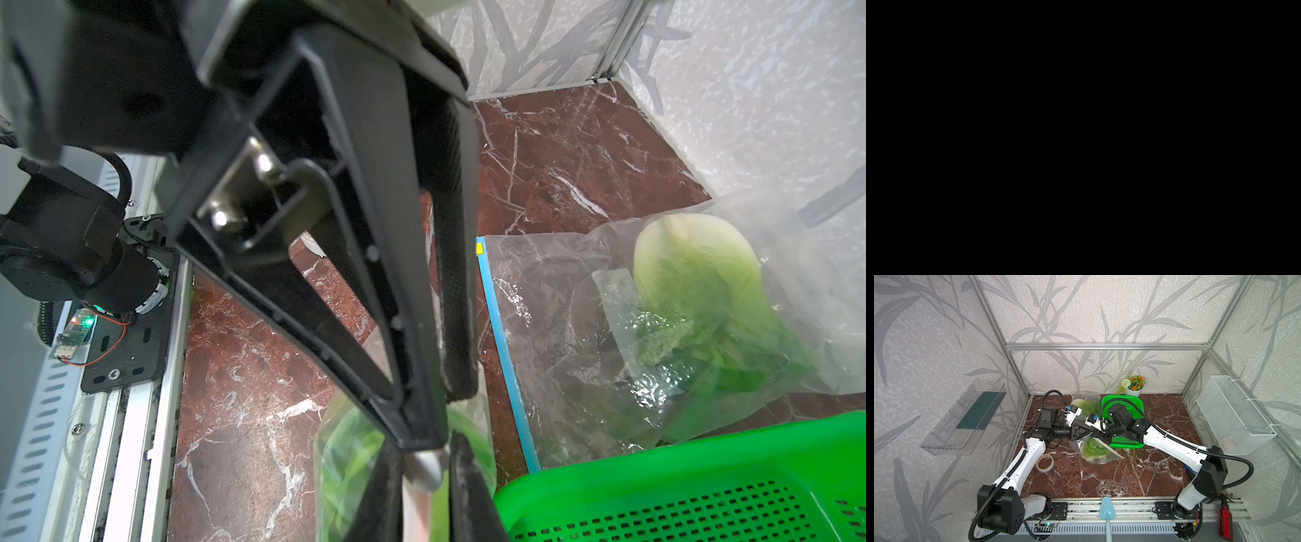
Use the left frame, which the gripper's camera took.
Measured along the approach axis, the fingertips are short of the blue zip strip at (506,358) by 19.6 centimeters.
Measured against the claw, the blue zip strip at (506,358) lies right.
